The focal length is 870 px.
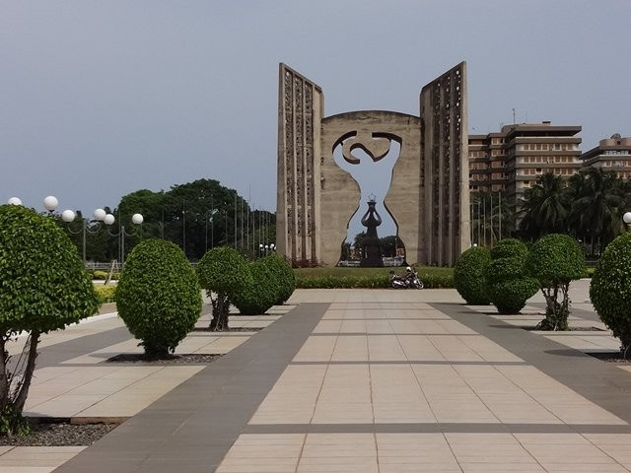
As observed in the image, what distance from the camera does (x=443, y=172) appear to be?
44562 millimetres

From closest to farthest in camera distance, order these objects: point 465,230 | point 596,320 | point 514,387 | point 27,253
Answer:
point 27,253 < point 514,387 < point 596,320 < point 465,230

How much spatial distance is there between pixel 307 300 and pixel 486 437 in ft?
80.4

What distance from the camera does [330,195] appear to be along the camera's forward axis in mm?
45312

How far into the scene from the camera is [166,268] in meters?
12.2

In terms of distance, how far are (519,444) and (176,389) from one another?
169 inches

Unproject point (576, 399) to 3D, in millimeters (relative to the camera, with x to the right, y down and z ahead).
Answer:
(2709, 1695, 9070)

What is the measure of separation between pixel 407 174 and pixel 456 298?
14.6 meters

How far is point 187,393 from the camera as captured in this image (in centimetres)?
946

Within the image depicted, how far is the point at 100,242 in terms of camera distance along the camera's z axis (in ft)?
249

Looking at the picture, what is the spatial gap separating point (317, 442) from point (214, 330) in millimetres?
10868

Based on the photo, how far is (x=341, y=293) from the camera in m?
37.4

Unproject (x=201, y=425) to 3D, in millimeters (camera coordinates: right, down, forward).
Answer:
(-1004, 1664, 7695)

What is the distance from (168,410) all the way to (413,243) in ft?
125

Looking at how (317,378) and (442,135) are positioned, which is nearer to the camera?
(317,378)

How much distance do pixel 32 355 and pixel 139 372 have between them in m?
3.80

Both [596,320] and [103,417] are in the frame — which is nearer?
[103,417]

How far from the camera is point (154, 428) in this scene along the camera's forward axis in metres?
7.57

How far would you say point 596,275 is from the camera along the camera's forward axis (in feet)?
41.7

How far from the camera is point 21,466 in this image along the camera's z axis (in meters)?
6.38

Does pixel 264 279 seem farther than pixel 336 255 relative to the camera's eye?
No

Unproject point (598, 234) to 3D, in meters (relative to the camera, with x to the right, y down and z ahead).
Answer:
(21.19, -0.18, 65.25)

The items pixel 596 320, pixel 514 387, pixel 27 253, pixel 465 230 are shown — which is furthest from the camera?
pixel 465 230
